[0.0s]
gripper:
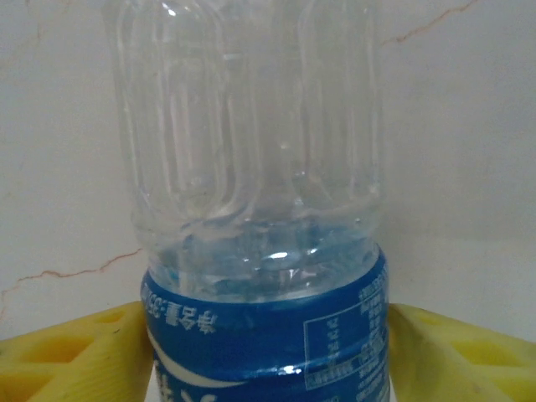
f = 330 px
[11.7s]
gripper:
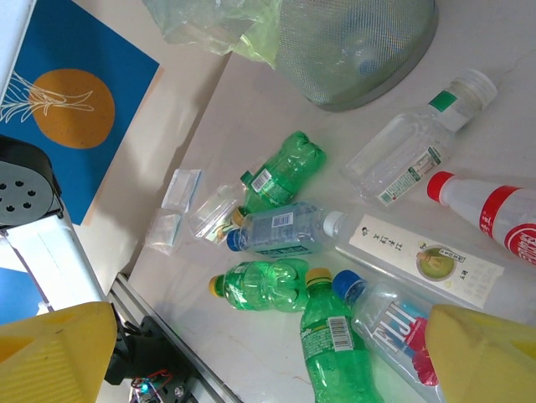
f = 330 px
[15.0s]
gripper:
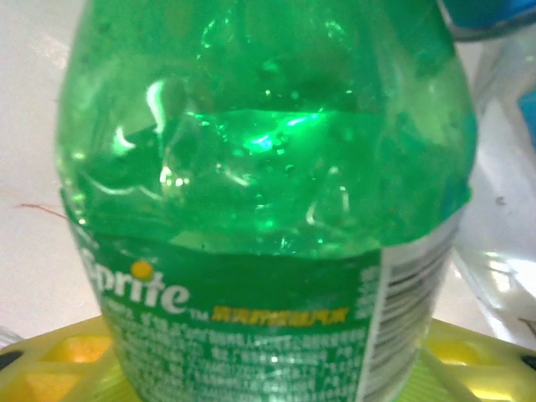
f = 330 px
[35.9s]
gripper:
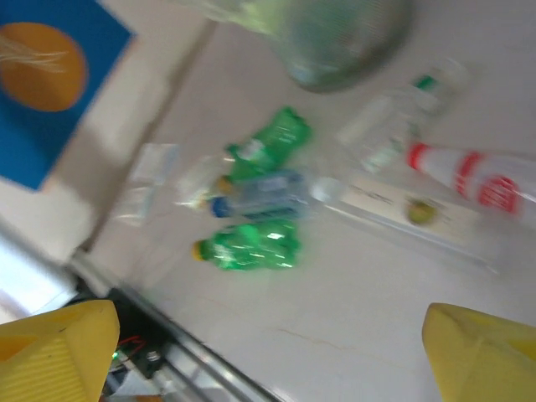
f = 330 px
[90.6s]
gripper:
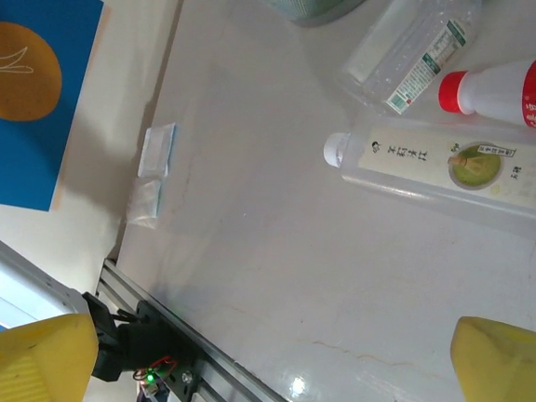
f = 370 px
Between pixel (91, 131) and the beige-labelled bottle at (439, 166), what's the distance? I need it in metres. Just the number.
0.676
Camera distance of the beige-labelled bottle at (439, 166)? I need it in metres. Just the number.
0.227
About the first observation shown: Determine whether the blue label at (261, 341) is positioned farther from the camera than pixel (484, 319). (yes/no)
No
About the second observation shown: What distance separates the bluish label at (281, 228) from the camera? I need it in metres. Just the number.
0.394
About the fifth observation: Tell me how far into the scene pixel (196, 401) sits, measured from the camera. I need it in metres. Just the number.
0.450
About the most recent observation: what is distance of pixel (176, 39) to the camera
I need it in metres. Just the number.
0.735
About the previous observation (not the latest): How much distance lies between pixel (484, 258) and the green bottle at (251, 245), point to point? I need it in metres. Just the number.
0.241
